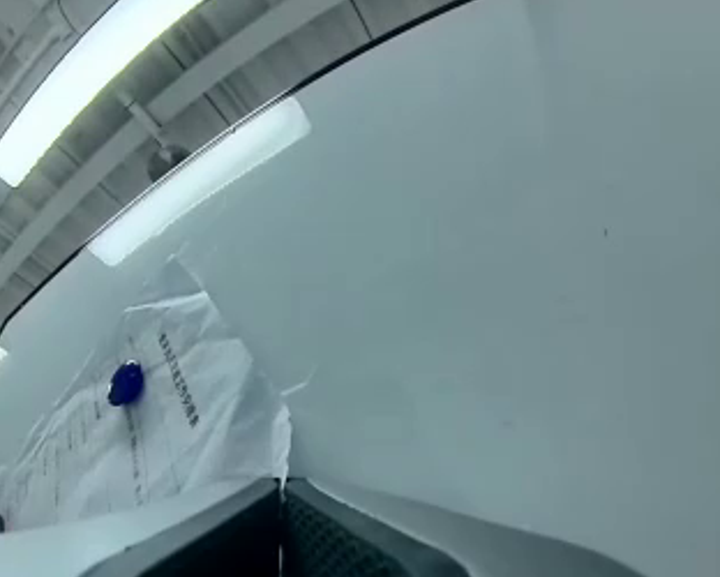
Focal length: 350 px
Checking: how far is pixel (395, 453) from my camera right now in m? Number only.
0.099
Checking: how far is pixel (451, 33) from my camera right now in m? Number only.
0.287
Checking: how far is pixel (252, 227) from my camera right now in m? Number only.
0.220
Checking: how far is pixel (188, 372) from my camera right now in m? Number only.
0.162
